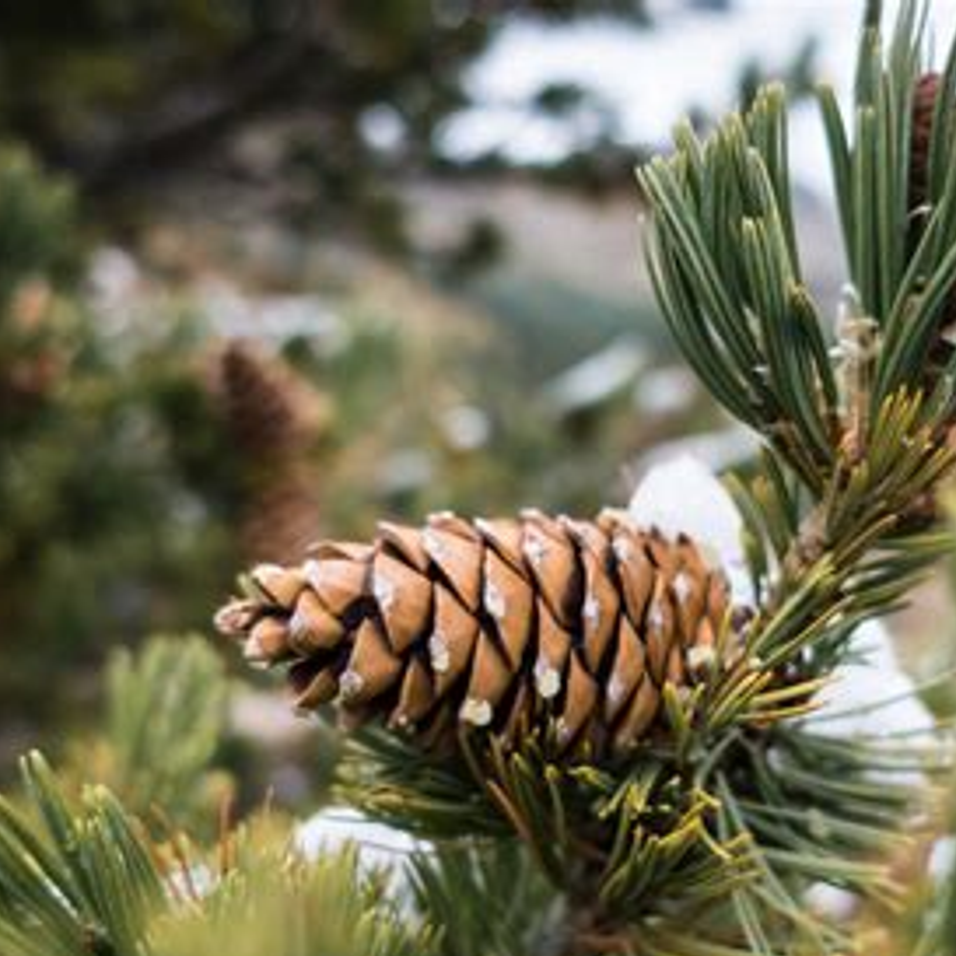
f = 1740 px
width of the pine cone seen at (492, 628)? Use a full sentence. Side to side, the width of the pine cone seen at (492, 628) is about 4.3 centimeters.
Could you tell me how long the pine cone seen at (492, 628) is in the real world? Use a full sentence. In real life, the pine cone seen at (492, 628) is about 10.3 centimeters long.
Depth to the pine cone seen at (492, 628), please. Use a full sentence. The pine cone seen at (492, 628) has a depth from the camera of 35.4 centimeters.
